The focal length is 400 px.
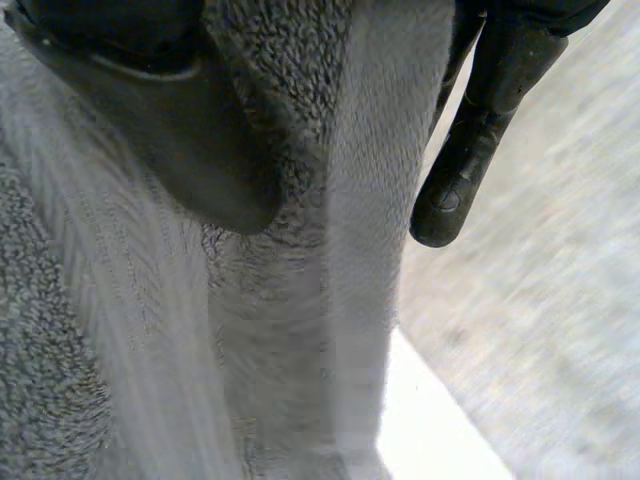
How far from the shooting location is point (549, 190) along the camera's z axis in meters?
0.546

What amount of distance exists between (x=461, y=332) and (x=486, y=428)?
136 millimetres

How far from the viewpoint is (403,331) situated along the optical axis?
62.7cm

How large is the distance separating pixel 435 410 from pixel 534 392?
0.138 m

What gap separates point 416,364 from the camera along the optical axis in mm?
590

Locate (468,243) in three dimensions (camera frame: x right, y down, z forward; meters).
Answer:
(0.229, 0.010, 0.593)

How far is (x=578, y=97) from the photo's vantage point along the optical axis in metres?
0.539

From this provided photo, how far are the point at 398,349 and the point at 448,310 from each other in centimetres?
9.7

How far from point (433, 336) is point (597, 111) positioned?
38.8 centimetres

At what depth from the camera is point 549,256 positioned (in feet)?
1.769

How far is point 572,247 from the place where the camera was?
1.729ft

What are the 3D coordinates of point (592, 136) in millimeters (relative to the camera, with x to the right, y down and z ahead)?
(373, -135, 527)

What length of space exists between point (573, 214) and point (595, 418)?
26.4 centimetres

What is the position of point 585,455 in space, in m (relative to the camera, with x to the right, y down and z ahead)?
(0.344, 0.280, 0.500)

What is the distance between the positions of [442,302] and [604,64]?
39.5cm

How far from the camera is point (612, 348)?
1.627 feet

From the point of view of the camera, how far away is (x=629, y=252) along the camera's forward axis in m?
0.497

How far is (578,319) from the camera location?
1.694ft
